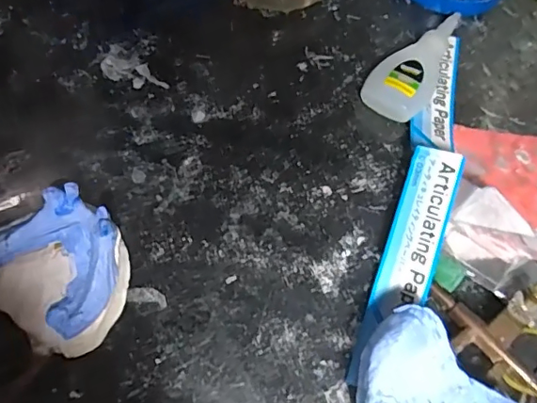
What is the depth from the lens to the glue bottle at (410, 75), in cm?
31.3
